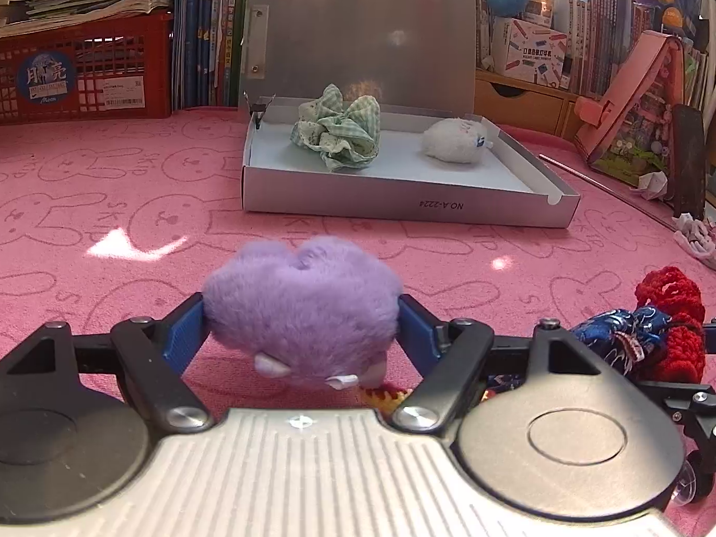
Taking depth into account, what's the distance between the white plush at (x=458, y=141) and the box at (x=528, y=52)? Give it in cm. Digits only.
27.7
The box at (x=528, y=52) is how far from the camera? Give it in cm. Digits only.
49.9
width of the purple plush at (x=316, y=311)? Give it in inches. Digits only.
2.7
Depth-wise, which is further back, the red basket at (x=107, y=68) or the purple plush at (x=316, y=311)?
red basket
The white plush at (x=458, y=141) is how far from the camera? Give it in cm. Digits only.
38.6
